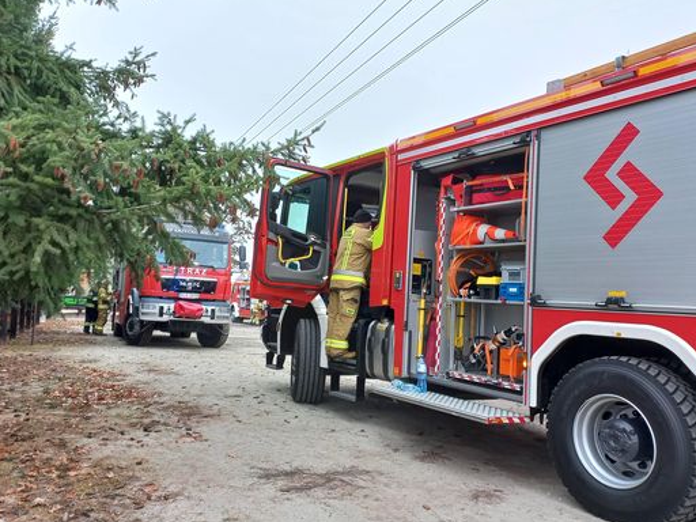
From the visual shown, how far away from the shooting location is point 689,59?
3.78 meters

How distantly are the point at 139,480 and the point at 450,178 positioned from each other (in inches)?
149

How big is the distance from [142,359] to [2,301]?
765 centimetres

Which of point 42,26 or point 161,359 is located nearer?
point 42,26

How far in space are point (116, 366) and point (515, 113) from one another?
814cm

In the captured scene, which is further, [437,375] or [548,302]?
[437,375]

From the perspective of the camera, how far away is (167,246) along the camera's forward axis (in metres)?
4.59

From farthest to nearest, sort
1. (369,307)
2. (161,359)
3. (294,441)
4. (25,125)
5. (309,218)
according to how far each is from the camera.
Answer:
(161,359), (309,218), (369,307), (294,441), (25,125)

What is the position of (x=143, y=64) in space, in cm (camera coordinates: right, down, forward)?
(-215, -206, 624)

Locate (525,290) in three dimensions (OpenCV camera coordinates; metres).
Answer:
(1.35, 0.22, 4.74)

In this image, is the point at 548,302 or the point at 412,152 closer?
the point at 548,302

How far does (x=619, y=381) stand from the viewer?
3907 millimetres

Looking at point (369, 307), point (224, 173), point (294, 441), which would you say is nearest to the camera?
point (224, 173)

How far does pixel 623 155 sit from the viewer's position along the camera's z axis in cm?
411

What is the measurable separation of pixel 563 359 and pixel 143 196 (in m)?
3.26

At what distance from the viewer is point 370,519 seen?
145 inches

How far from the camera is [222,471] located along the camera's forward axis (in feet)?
14.8

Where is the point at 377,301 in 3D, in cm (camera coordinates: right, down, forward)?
(30, 41, 631)

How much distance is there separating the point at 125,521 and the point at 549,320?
10.2 ft

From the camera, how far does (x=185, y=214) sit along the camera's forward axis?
4380 mm

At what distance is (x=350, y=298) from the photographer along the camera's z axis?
21.8ft

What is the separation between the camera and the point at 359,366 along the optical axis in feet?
21.5

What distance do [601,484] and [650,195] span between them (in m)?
1.86
